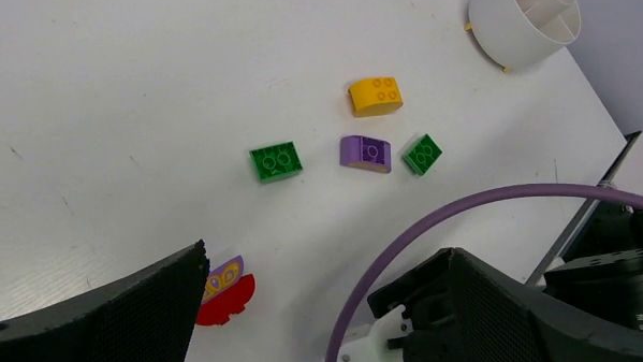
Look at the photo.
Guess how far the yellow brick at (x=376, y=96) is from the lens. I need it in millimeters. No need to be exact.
Close to 473 mm.
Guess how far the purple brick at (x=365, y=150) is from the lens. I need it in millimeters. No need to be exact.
Close to 470 mm.
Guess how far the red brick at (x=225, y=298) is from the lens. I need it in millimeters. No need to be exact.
Close to 353 mm.
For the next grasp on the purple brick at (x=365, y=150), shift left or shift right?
Right, that's it.
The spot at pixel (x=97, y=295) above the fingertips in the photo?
No.
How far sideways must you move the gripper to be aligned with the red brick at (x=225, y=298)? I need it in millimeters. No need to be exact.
Looks like 93 mm to the left.
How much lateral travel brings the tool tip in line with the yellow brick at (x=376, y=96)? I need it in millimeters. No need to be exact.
My estimate is 40 mm to the right.
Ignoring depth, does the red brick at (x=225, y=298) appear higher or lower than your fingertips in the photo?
In the photo, the red brick at (x=225, y=298) appears lower than the fingertips.
